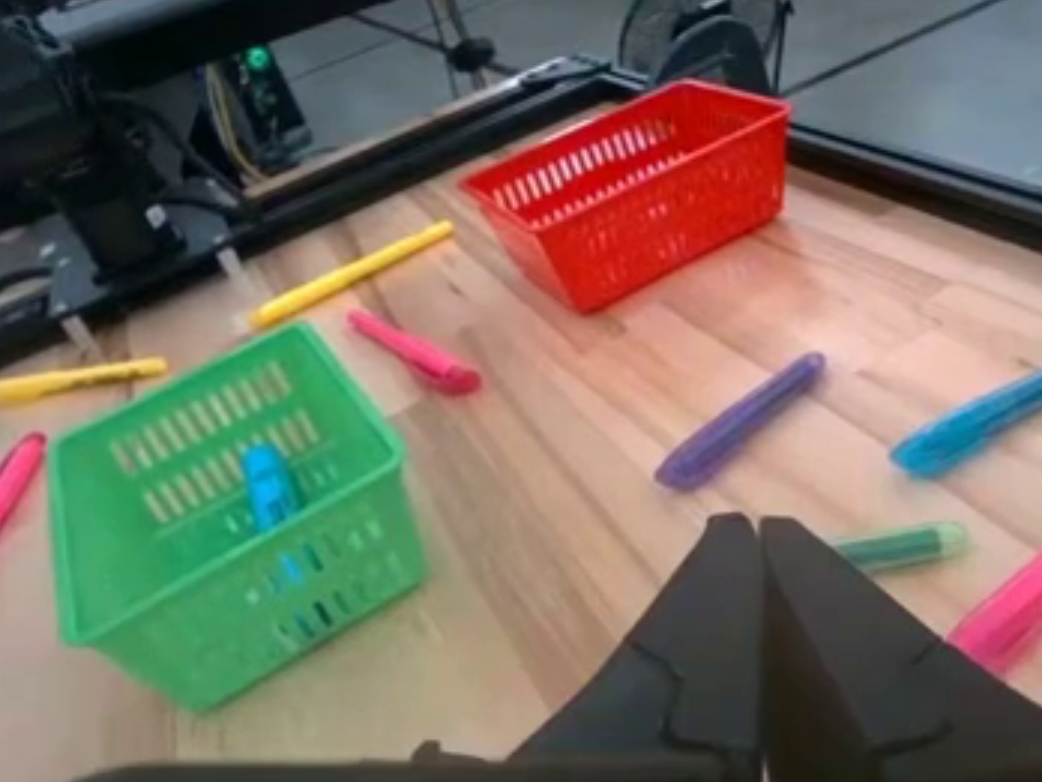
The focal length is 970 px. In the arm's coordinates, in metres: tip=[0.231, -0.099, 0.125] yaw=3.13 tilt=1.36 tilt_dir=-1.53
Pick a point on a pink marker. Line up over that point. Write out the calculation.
Pink marker: at (1001, 627)
Where the gripper would land: below the picture
Error right in the picture ~ 0.050 m
Error up in the picture ~ 0.104 m
Picture right, in the arm's axes = (cos(yaw), sin(yaw)) = (cos(3.13), sin(3.13)) = (-1.000, 0.012)
Picture up, in the arm's axes = (-sin(yaw), cos(yaw)) = (-0.012, -1.000)
Move = error right * picture right + error up * picture up = 0.050 * (-1.000, 0.012) + 0.104 * (-0.012, -1.000) = (-0.051, -0.103) m
Target = tip + move = (0.231, -0.099) + (-0.051, -0.103) = (0.180, -0.202) m
Distance to move = sqrt((-0.051)**2 + (-0.103)**2) = 0.115 m
Lined up before moving (within 0.02 m)? 0.115 >= 0.02, so no
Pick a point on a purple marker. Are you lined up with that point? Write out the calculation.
Purple marker: at (693, 462)
Where the gripper would land: below the picture
Error right in the picture ~ -0.033 m
Error up in the picture ~ 0.205 m
Picture right, in the arm's axes = (cos(yaw), sin(yaw)) = (cos(3.13), sin(3.13)) = (-1.000, 0.012)
Picture up, in the arm's axes = (-sin(yaw), cos(yaw)) = (-0.012, -1.000)
Move = error right * picture right + error up * picture up = -0.033 * (-1.000, 0.012) + 0.205 * (-0.012, -1.000) = (0.031, -0.205) m
Target = tip + move = (0.231, -0.099) + (0.031, -0.205) = (0.262, -0.304) m
Distance to move = sqrt(0.031**2 + (-0.205)**2) = 0.207 m
Lined up (within 0.02 m)? 0.207 >= 0.02, so no
